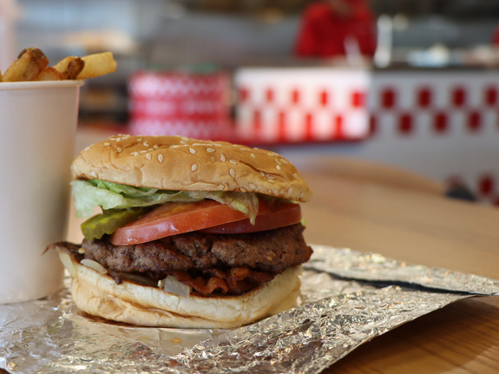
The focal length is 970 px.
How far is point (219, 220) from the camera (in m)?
0.458
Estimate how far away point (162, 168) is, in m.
0.451
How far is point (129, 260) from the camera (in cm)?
46.9
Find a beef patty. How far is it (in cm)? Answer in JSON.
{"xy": [203, 257], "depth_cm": 46.7}
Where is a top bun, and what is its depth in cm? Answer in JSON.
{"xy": [189, 166], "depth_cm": 45.2}
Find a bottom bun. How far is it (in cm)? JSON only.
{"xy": [176, 306], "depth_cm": 46.0}
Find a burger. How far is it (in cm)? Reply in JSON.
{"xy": [184, 233], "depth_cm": 47.6}
